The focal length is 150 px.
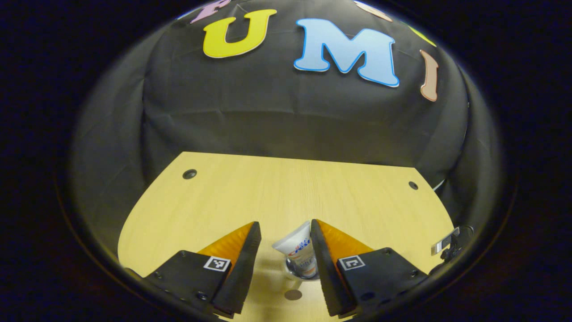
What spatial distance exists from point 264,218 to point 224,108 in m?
0.51

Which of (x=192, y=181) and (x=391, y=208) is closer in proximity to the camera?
(x=391, y=208)

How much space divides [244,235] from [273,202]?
10.75 inches

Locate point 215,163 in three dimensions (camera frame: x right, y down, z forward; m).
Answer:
(-0.279, -0.002, 0.520)

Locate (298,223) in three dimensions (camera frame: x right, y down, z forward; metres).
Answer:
(0.032, 0.170, 0.326)

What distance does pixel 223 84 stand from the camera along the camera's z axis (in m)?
0.47

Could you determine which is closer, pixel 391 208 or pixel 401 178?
pixel 391 208

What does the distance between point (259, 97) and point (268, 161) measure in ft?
0.94

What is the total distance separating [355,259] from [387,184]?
0.53 meters

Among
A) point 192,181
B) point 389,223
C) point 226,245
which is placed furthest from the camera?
point 192,181

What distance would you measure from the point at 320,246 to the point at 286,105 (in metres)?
0.52

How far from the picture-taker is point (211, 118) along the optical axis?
552mm

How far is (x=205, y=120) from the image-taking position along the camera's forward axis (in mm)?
562

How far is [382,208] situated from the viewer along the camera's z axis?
0.36 m

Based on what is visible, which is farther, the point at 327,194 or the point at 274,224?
the point at 327,194

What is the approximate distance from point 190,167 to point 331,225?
1.811 feet

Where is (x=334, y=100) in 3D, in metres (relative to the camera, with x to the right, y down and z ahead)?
(0.181, -0.262, 0.460)

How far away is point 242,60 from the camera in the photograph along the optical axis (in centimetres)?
41.2

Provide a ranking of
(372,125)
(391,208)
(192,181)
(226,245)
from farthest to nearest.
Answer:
(372,125), (192,181), (391,208), (226,245)

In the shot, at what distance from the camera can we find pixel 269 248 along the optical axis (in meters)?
0.26

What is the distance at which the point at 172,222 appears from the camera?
0.27 m

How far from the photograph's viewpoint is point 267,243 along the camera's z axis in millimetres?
274

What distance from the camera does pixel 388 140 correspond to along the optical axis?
0.49 metres
